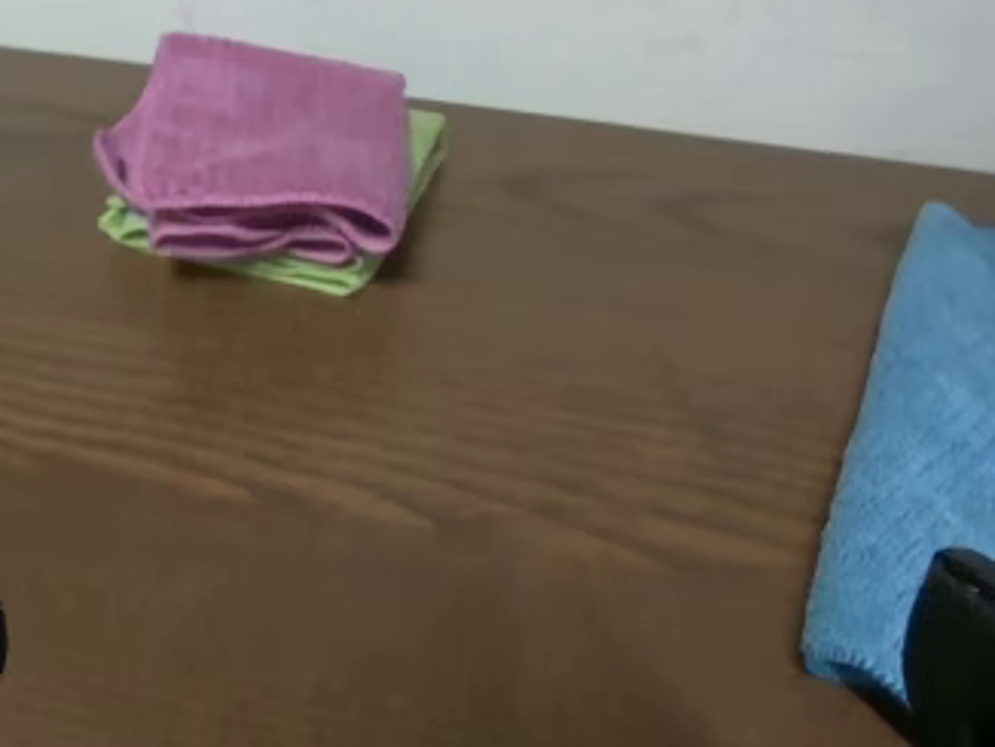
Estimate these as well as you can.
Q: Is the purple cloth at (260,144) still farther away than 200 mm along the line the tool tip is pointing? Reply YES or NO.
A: YES
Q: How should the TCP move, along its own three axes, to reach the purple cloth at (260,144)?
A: 81 mm left / 76 mm down / 333 mm forward
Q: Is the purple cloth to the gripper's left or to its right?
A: left
